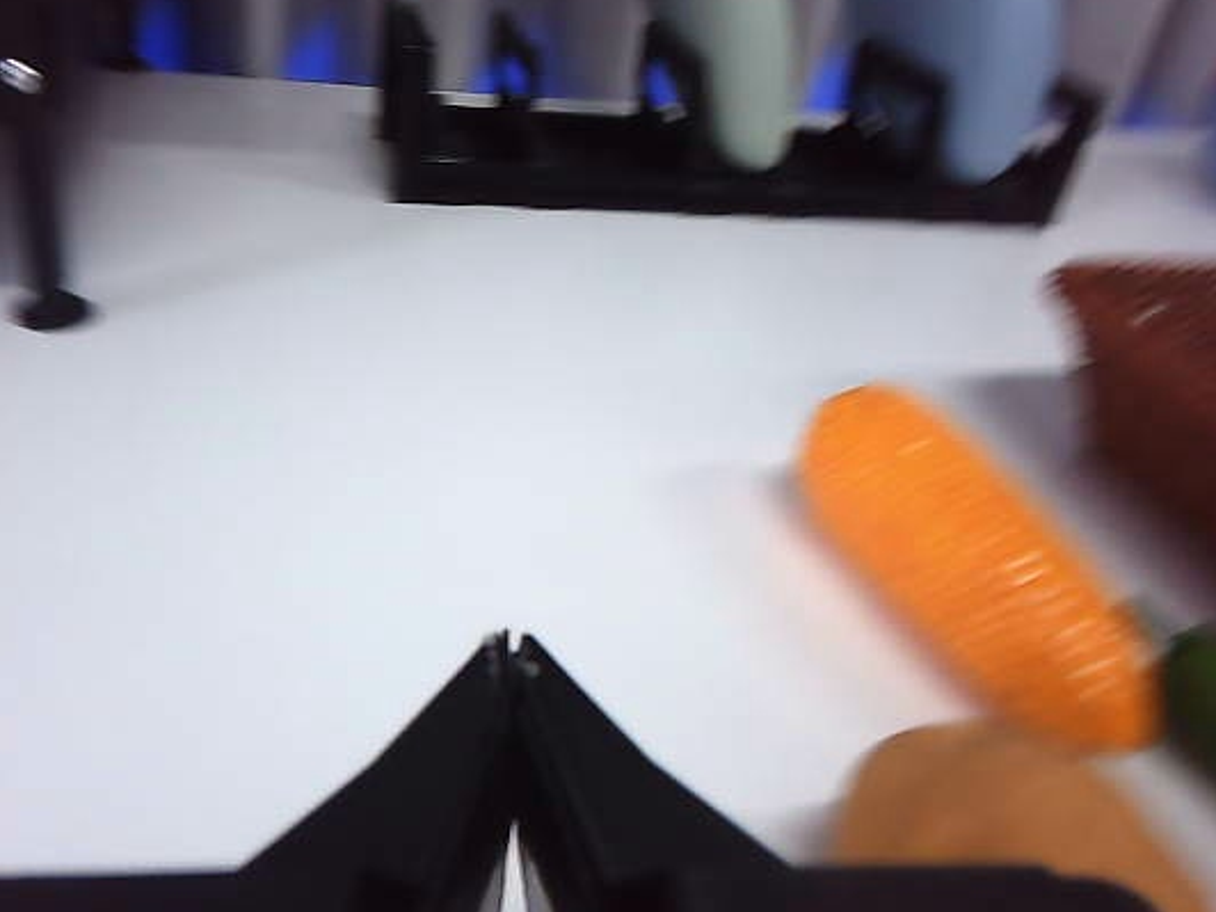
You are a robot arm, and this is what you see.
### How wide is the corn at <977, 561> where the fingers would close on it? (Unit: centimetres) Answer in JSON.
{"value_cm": 5.2}

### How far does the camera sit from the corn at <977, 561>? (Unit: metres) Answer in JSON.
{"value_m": 0.284}

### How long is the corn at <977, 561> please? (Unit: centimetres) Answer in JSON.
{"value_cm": 13.0}

